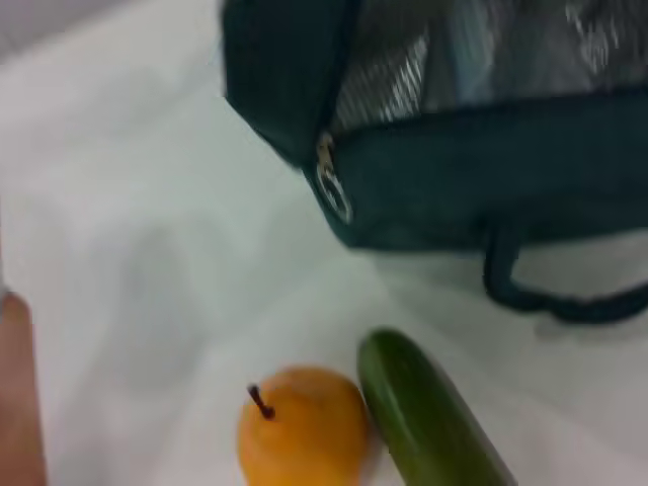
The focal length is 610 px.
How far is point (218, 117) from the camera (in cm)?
59.8
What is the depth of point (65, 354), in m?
0.451
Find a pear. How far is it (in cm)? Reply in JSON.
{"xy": [302, 431], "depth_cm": 30.7}
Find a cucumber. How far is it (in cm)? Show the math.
Position in the image: (425, 415)
Opposite edges: (386, 445), (461, 397)
Span in pixels = sqrt((461 - 386)^2 + (445 - 397)^2) = 89 px
Real span: about 5.2 cm
Distance = focal length * real span / span in pixels = 610 * 5.2 / 89 = 35.6 cm
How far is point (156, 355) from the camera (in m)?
0.431
